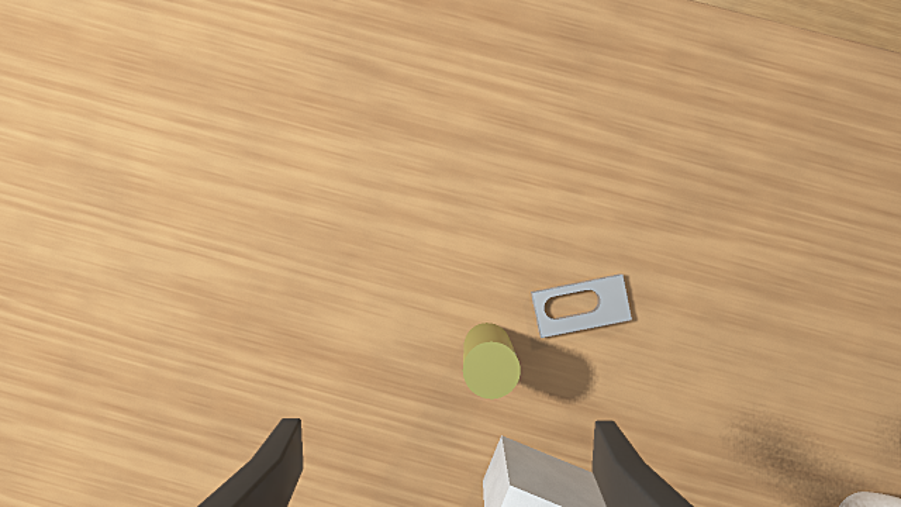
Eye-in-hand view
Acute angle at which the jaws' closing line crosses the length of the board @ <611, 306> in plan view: 12°
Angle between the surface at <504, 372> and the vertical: 90°
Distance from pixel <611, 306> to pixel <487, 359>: 12.0 centimetres
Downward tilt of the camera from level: 88°
